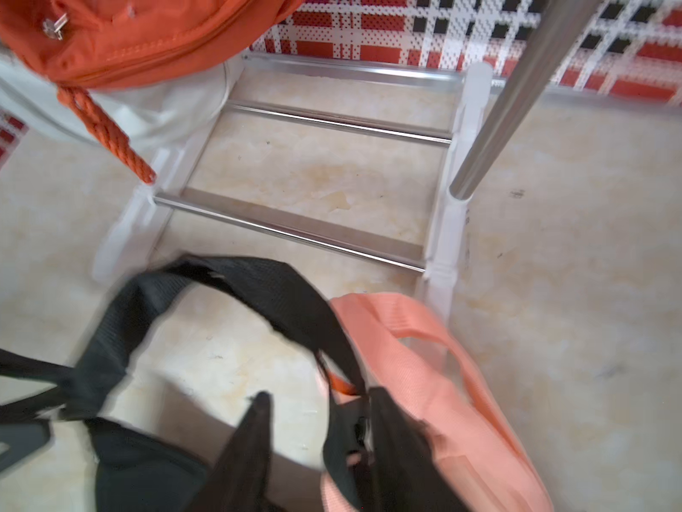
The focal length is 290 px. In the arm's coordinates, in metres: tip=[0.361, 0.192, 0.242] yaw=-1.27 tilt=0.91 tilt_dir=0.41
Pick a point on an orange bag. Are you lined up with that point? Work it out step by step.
Orange bag: pixel (135, 40)
Where the gripper would land, going straight down: (348, 402)
Offset right in the picture ≈ -0.120 m
Offset up in the picture ≈ 0.195 m
Picture right, in the arm's axes = (cos(yaw), sin(yaw)) = (cos(-1.27), sin(-1.27)) = (0.296, -0.955)
Picture up, in the arm's axes = (-sin(yaw), cos(yaw)) = (0.955, 0.296)
Move = offset right · picture right + offset up · picture up = -0.120 · (0.296, -0.955) + 0.195 · (0.955, 0.296) = (0.151, 0.172) m
Goal = tip + move = (0.361, 0.192) + (0.151, 0.172) = (0.512, 0.364) m
Length of the move = √(0.151² + 0.172²) = 0.229 m
Lined up (within 0.02 m)? 0.229 ≥ 0.02, so no
